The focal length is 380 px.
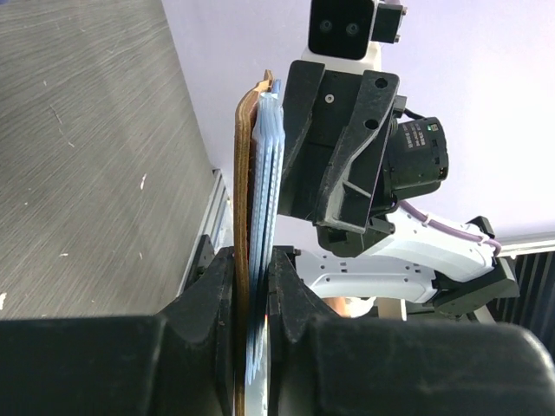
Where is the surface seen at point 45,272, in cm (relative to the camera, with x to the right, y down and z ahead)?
(-16.8, 4.7, 26.0)

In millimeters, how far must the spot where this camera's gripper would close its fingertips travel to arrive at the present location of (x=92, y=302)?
223

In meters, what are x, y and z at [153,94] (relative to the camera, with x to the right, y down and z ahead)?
(-0.170, -0.156, 0.501)

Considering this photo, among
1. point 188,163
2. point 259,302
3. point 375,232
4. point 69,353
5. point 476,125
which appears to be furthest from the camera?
point 476,125

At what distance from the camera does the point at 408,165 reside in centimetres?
31.3

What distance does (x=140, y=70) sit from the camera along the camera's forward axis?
469 millimetres

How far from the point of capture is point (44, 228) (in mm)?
264

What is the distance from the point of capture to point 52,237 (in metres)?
0.271

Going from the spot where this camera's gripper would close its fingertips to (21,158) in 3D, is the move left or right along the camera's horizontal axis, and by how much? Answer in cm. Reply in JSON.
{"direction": "left", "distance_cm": 16.8}

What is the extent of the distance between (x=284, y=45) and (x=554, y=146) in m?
0.567

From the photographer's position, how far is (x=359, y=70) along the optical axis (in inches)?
10.20

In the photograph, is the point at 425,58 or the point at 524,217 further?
the point at 524,217

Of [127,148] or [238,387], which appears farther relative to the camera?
[127,148]

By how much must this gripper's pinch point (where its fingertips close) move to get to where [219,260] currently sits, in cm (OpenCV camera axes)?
(-0.7, -0.1, -2.5)

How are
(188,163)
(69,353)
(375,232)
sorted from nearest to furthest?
(69,353) → (375,232) → (188,163)

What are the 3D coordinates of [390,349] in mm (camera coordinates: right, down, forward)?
(10, 12, 33)

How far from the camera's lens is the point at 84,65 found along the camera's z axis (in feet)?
1.130

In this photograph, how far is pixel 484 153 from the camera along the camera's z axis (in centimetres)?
76.7

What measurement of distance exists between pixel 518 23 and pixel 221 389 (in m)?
0.780

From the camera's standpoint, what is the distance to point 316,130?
9.59 inches

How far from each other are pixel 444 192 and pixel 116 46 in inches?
26.90

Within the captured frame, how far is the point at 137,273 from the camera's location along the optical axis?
0.390 m

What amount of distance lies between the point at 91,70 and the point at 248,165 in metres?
0.337

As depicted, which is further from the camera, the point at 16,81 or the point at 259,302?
the point at 16,81

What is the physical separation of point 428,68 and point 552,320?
333.4 centimetres

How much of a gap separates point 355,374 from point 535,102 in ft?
2.790

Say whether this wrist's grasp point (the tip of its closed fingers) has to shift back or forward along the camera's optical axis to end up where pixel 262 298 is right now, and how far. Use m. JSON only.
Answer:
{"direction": "back", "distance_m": 0.038}
